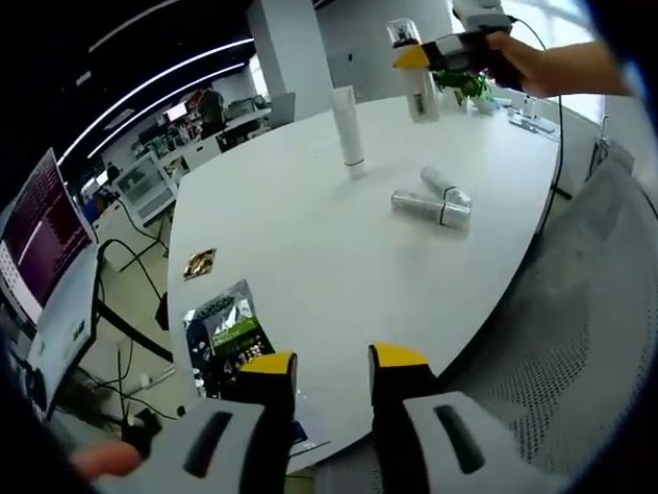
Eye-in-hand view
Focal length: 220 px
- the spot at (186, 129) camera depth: 231.4 centimeters.
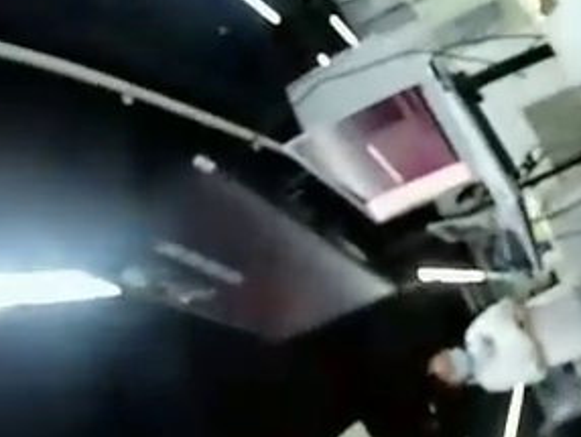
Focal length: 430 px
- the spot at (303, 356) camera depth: 305.2 centimeters.
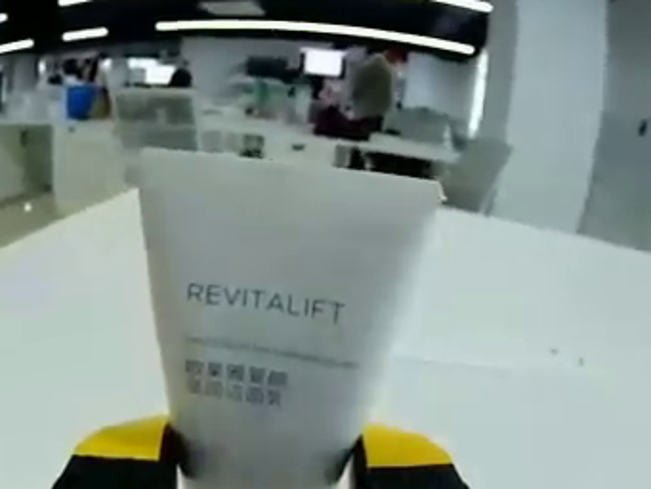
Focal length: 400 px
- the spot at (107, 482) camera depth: 6.3 centimeters.
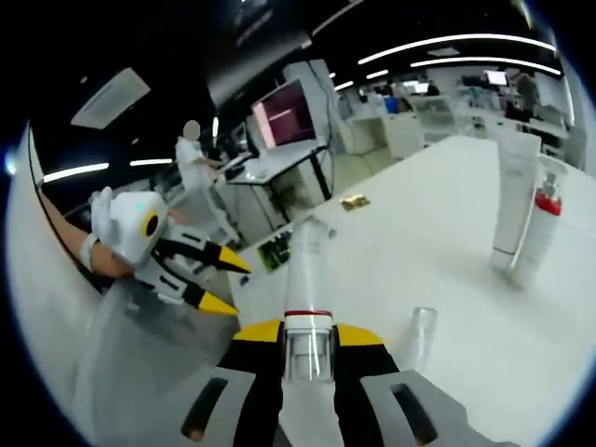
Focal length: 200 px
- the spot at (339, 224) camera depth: 41.9 centimeters.
